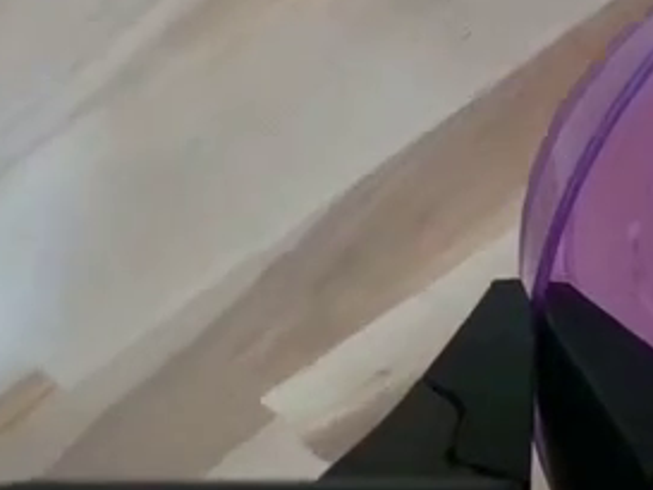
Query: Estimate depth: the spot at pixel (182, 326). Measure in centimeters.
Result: 27.1 centimeters
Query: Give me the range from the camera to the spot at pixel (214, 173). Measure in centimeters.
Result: 24.5 centimeters
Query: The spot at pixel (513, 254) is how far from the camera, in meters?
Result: 0.254 meters
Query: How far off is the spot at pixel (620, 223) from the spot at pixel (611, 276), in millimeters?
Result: 9 millimeters
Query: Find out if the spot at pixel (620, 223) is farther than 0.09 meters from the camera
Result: yes
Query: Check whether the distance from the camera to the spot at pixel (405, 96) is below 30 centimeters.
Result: yes
